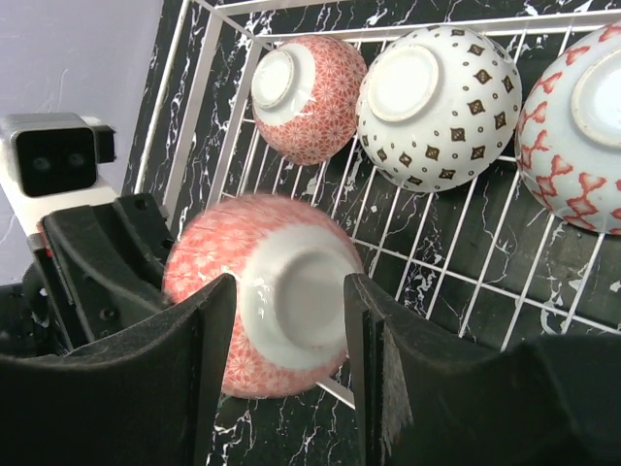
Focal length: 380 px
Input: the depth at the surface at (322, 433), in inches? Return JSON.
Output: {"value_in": 14.8}
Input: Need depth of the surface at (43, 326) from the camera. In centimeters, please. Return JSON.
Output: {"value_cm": 24.7}
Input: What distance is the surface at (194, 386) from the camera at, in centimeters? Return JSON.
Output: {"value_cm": 8.9}
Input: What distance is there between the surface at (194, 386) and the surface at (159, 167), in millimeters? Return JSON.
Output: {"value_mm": 573}
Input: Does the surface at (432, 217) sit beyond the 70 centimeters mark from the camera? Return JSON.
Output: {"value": false}
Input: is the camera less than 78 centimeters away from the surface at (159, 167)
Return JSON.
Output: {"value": true}
